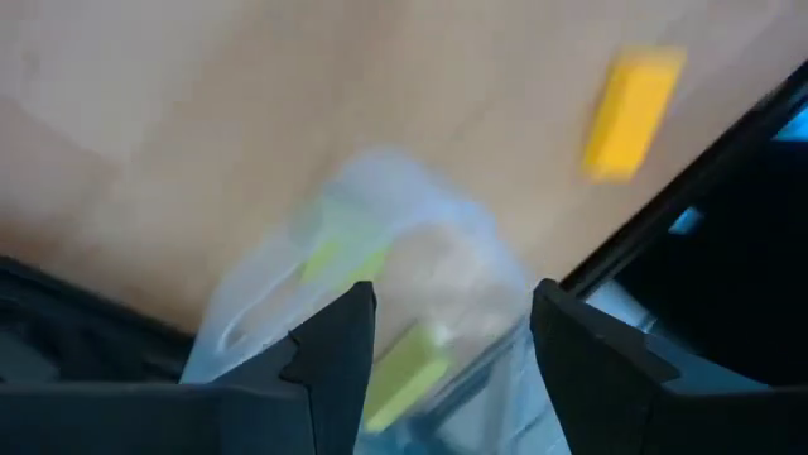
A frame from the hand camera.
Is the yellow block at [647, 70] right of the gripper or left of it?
Right.
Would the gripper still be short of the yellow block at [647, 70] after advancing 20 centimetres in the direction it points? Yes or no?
No.
